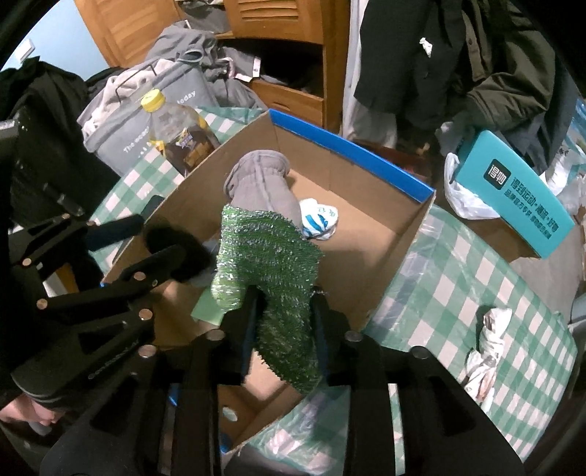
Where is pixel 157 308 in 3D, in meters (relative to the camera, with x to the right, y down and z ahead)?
(-0.181, 0.103, 0.276)

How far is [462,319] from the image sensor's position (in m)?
0.227

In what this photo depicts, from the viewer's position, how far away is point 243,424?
0.574ft

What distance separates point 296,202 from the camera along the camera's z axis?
25.7 centimetres

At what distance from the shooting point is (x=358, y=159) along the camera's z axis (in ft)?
0.752

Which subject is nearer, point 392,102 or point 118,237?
point 118,237

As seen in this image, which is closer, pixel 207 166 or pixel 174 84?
pixel 207 166

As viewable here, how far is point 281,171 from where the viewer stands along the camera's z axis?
10.76 inches

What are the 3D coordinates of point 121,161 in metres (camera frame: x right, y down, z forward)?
(-0.397, -0.185, 0.426)

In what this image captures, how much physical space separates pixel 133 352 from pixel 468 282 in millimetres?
374

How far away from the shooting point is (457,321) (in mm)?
228

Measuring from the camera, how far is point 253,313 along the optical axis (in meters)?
0.096

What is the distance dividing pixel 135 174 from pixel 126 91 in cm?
21.9

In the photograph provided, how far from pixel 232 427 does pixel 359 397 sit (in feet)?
0.643

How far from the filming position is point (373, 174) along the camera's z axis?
0.231 meters

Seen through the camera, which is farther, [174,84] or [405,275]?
[174,84]

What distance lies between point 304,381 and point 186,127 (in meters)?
0.298

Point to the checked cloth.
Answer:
(476, 286)
